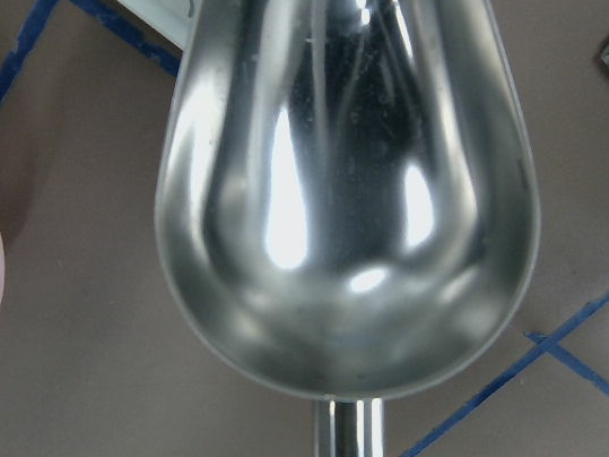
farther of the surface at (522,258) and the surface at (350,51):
The surface at (522,258)
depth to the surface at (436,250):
13 cm
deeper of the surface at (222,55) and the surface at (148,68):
The surface at (148,68)
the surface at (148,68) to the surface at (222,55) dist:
18 cm
